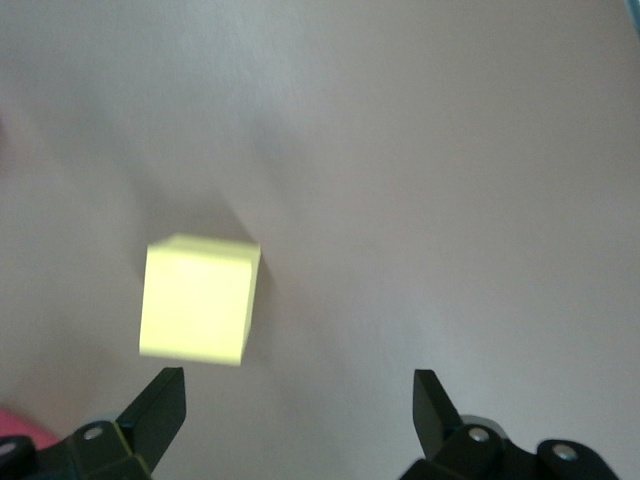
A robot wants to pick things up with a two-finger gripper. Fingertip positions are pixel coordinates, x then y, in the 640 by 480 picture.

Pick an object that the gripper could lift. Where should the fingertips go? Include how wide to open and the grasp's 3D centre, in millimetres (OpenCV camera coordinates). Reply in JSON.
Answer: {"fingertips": [[143, 283], [268, 299]], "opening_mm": 82, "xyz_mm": [-77, 31, 256]}

